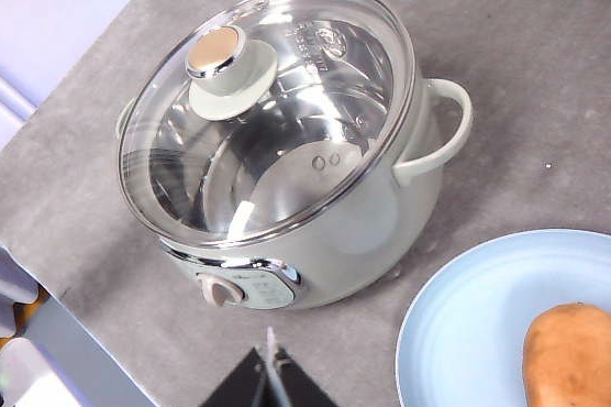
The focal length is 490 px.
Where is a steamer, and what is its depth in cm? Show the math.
Pixel: (347, 237)
Opposite edges: (172, 258), (410, 41)
Size in pixels = sqrt((410 - 172)**2 + (258 - 41)**2) = 322 px
True size ~ 22.4 cm
Distance from the camera = focal length * true size / size in pixels = 490 * 22.4 / 322 = 34.1 cm
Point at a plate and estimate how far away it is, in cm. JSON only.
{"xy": [458, 353], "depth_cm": 36.1}
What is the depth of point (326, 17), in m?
0.39
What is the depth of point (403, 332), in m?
0.36
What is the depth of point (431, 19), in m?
0.52
